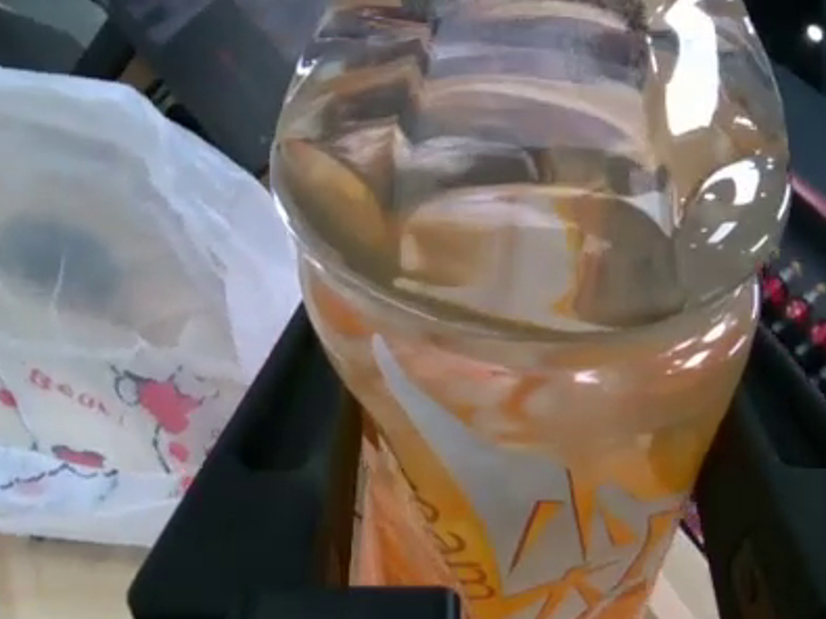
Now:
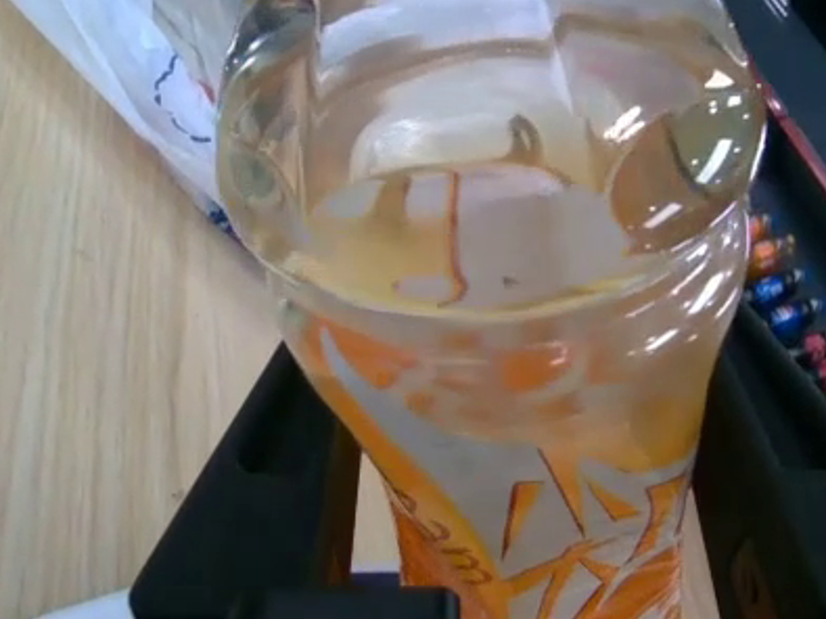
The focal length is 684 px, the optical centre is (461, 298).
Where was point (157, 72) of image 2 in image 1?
out of view
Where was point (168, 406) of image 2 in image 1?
out of view
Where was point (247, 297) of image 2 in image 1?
[89, 599]
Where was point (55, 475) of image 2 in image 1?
out of view
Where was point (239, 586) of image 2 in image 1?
on the gripper
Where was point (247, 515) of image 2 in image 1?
on the gripper
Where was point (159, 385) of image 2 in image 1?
out of view
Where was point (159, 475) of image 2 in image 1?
out of view
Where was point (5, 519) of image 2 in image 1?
out of view
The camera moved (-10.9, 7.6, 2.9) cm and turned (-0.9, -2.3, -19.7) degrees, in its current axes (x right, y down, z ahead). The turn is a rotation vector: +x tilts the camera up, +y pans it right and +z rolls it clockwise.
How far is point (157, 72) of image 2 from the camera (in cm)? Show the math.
In image 1: out of view, so can't triangulate
Depth by eye ≈ 29.6 cm
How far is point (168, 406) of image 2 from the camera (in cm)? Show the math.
In image 1: out of view, so can't triangulate
Depth by eye ≈ 24.2 cm
